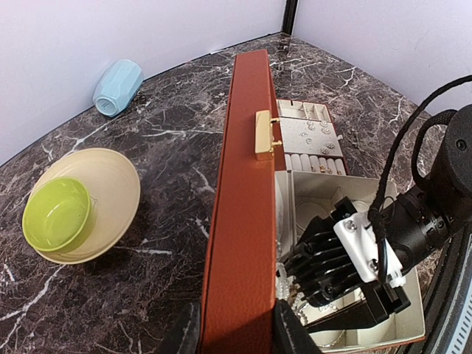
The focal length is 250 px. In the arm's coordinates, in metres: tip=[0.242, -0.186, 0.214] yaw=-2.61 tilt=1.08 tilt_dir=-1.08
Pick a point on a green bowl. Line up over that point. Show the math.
Green bowl: at (56, 215)
Spot straight below the gripper: (235, 312)
Offset right in the picture ≈ -0.248 m
Offset up in the picture ≈ 0.134 m
Picture right, in the arm's axes = (cos(yaw), sin(yaw)) = (cos(-2.61), sin(-2.61)) = (-0.862, -0.507)
Picture up, in the arm's axes = (-sin(yaw), cos(yaw)) = (0.507, -0.862)
Move = offset right * picture right + offset up * picture up = -0.248 * (-0.862, -0.507) + 0.134 * (0.507, -0.862) = (0.282, 0.010) m
New position = tip + move = (0.242, -0.186) + (0.282, 0.010) = (0.524, -0.176) m
Length of the move = sqrt(0.282^2 + 0.010^2) = 0.282 m
Lined up to begin with (within 0.02 m)? 0.282 >= 0.02, so no
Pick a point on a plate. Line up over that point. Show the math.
Plate: at (108, 175)
Spot straight below the gripper: (235, 312)
Offset right in the picture ≈ -0.182 m
Offset up in the picture ≈ 0.217 m
Picture right, in the arm's axes = (cos(yaw), sin(yaw)) = (cos(-2.61), sin(-2.61)) = (-0.862, -0.507)
Picture up, in the arm's axes = (-sin(yaw), cos(yaw)) = (0.507, -0.862)
Move = offset right * picture right + offset up * picture up = -0.182 * (-0.862, -0.507) + 0.217 * (0.507, -0.862) = (0.267, -0.095) m
New position = tip + move = (0.242, -0.186) + (0.267, -0.095) = (0.509, -0.281) m
Length of the move = sqrt(0.267^2 + (-0.095)^2) = 0.283 m
Lined up to begin with (within 0.02 m)? 0.283 >= 0.02, so no
